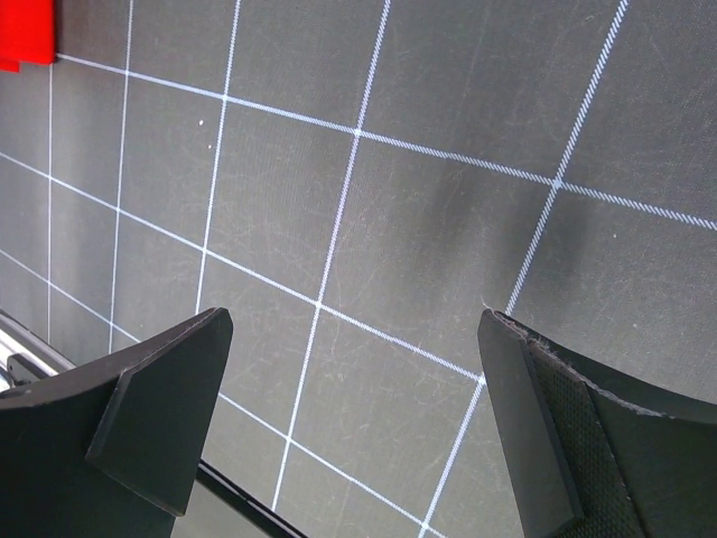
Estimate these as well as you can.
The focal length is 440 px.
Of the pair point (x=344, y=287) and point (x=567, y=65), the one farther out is point (x=344, y=287).
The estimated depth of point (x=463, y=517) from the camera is 25.7 cm.
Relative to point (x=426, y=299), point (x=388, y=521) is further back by 4.1 cm.
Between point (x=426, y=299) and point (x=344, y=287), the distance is 5.3 cm.
